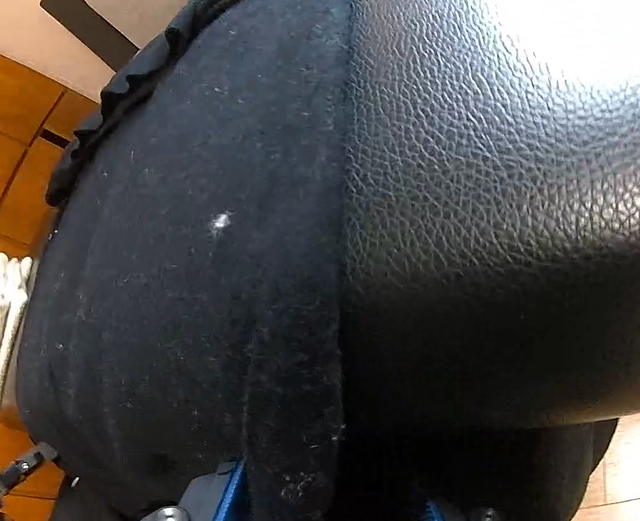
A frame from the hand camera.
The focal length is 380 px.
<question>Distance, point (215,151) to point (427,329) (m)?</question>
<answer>0.094 m</answer>
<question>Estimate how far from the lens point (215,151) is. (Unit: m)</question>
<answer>0.122 m or so.</answer>
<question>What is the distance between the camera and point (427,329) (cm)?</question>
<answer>6.2 cm, roughly.</answer>
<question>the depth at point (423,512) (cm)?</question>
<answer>That's 7.9 cm.</answer>
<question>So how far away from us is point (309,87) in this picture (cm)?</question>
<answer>Estimated at 10.1 cm.</answer>
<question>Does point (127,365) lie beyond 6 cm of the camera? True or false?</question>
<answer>true</answer>
